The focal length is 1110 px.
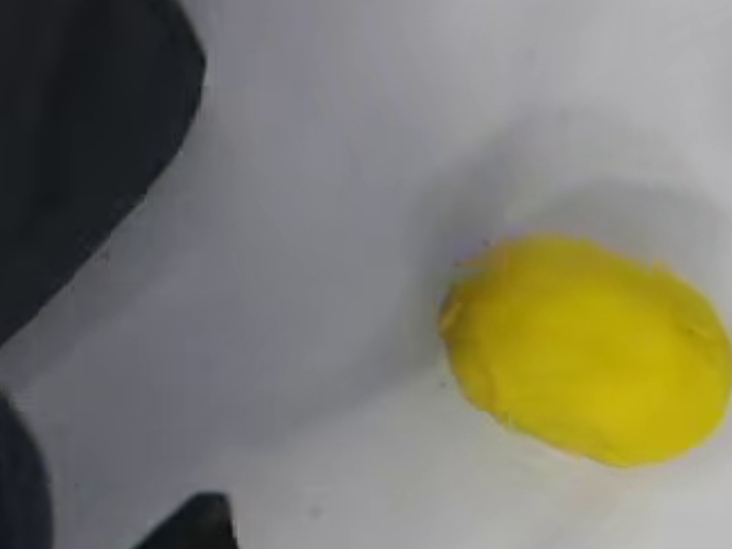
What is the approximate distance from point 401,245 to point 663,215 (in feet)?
0.245

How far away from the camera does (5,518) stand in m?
0.320

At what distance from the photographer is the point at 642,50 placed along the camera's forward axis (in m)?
0.313

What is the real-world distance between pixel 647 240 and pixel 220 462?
0.134 metres

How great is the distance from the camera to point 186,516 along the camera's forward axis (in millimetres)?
117

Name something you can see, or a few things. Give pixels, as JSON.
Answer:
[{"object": "yellow lemon", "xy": [593, 344]}]

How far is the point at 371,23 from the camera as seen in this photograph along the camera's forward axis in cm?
32.8

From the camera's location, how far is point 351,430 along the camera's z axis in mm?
310

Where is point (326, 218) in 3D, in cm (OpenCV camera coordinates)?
(-1.1, -1.6, 32.1)

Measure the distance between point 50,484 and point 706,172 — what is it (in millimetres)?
202

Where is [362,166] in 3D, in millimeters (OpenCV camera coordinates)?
(-1, -31, 322)

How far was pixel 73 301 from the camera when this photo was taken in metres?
0.329

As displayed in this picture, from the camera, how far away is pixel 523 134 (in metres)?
0.315

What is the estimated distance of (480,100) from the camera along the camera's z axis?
31.9cm

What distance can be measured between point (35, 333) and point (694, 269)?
7.34 inches
